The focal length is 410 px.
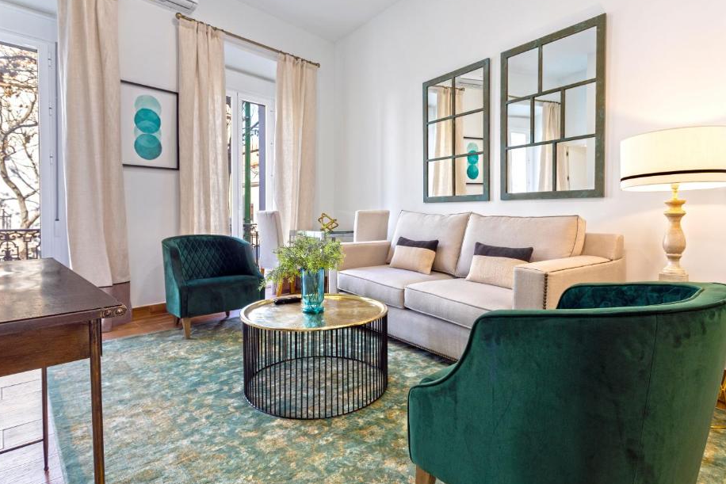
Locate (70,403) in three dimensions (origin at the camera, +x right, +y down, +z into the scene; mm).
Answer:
(-1439, 799, 2028)

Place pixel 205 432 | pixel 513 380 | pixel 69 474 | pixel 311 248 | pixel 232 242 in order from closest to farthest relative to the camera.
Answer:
1. pixel 513 380
2. pixel 69 474
3. pixel 205 432
4. pixel 311 248
5. pixel 232 242

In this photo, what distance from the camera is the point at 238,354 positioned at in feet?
8.89

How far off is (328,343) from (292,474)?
1.50 metres

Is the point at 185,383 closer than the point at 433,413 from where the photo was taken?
No

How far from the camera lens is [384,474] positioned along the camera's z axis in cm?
145

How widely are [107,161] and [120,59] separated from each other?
913 mm

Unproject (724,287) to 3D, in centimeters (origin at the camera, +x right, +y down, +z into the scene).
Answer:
(83, 11, 91)

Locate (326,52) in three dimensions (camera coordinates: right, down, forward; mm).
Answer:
(-456, -2365, 5110)

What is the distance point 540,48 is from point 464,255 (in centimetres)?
160

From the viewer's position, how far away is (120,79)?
3542 millimetres

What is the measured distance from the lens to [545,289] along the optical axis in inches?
77.2

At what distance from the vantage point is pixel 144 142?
3.70 meters

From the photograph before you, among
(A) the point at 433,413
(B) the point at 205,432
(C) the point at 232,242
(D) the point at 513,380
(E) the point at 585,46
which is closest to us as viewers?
(D) the point at 513,380

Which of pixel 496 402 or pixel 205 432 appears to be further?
pixel 205 432

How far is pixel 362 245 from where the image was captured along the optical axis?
3.54 metres

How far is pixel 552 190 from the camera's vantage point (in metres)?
2.93

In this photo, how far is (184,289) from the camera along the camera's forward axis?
3021 millimetres

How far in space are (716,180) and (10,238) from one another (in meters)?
4.66

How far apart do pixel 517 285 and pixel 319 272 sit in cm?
103

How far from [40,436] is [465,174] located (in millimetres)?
3236

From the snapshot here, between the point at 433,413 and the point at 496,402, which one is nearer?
the point at 496,402

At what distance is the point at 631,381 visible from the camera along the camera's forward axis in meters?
0.73
